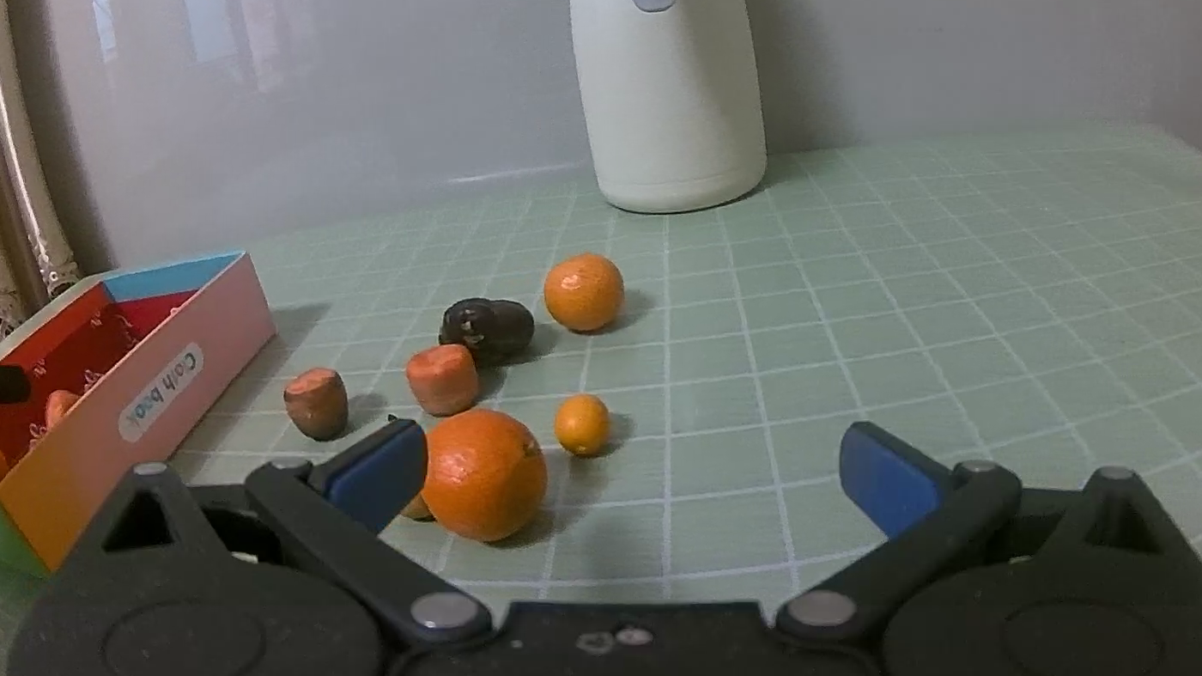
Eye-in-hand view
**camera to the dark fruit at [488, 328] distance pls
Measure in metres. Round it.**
0.28 m

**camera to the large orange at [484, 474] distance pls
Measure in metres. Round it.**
0.18 m

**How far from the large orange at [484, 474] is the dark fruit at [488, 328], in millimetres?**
108 mm

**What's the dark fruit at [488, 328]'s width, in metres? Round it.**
0.04 m

